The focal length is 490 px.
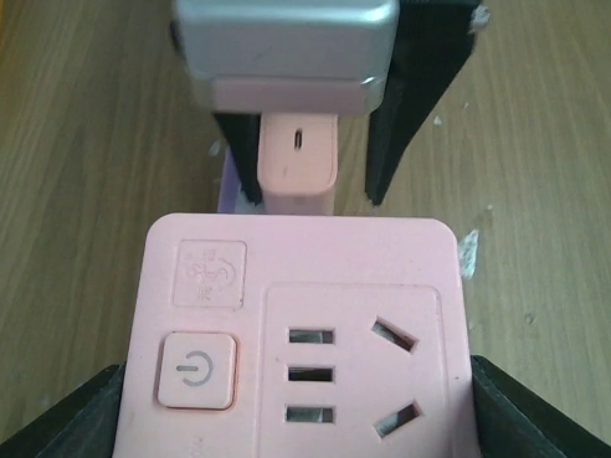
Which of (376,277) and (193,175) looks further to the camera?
(193,175)

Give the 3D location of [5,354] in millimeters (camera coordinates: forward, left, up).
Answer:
(208, 131, -55)

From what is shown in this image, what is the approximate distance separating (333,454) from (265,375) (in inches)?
0.64

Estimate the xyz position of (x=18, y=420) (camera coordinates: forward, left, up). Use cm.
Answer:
(19.9, 11.9, -7.9)

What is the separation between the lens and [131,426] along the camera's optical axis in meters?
0.077

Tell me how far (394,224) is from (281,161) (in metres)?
0.083

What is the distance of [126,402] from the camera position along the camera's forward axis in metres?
0.079

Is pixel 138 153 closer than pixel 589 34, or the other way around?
pixel 138 153

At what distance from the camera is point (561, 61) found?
0.931 ft

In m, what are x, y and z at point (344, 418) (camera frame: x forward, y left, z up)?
(0.079, -0.006, -0.030)

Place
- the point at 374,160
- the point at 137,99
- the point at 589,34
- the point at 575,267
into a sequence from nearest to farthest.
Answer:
1. the point at 374,160
2. the point at 575,267
3. the point at 137,99
4. the point at 589,34

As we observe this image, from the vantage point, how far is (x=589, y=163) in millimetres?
258

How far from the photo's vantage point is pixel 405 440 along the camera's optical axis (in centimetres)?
7.8

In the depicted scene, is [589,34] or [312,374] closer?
[312,374]

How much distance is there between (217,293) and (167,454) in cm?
2.9

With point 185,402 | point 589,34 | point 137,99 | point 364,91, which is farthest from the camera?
point 589,34

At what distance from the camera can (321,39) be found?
89 millimetres

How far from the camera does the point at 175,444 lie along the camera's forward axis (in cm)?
6.7

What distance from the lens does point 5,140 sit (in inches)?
9.79

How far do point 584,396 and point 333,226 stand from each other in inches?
7.17

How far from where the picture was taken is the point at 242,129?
6.71 inches

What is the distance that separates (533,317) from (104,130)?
231 millimetres

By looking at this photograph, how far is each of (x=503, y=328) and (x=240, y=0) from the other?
0.190 metres
